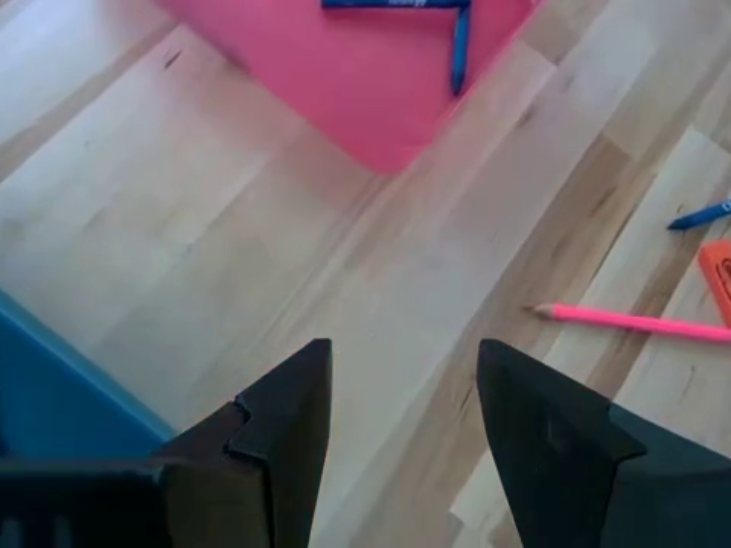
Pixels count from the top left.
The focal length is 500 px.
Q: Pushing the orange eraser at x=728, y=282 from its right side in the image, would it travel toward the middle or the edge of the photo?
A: the middle
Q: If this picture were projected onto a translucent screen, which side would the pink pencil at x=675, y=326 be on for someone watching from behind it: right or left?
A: left
